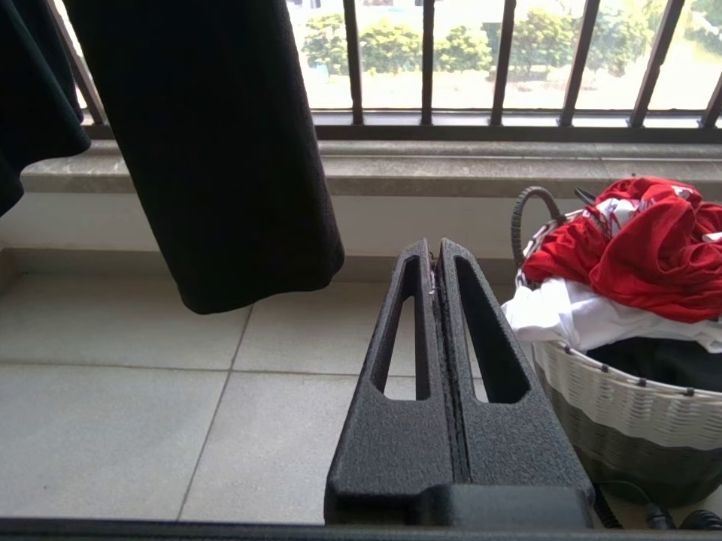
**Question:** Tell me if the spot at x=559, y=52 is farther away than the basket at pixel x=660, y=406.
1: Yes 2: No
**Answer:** 1

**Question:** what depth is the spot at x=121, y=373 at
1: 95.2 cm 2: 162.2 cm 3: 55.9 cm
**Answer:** 1

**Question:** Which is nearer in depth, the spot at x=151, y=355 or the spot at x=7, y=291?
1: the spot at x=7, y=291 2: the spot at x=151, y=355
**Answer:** 2

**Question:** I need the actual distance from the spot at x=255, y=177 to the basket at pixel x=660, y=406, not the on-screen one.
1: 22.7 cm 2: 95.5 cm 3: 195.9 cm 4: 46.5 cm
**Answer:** 4

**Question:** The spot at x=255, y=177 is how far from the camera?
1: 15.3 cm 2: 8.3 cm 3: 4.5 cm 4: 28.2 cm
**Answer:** 4

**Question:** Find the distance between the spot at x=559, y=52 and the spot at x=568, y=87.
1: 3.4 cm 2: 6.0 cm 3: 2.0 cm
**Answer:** 2

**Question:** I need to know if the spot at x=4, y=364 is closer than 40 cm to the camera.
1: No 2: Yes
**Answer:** 1

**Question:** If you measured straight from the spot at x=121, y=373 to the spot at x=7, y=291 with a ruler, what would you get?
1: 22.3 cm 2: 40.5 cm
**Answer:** 2

